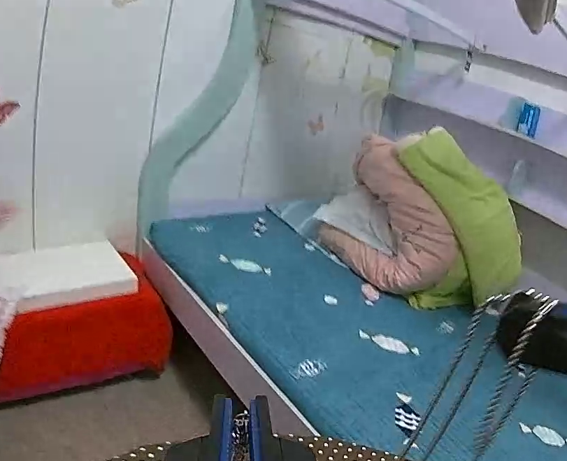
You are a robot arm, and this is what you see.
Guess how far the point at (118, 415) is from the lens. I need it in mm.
About 1162 mm
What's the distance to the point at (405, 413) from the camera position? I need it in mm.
About 854 mm
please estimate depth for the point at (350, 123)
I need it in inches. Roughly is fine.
About 75 in
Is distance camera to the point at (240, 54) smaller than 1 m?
No
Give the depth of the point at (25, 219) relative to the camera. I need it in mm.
About 1220 mm
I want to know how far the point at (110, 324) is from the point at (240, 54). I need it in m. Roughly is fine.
About 1.01 m
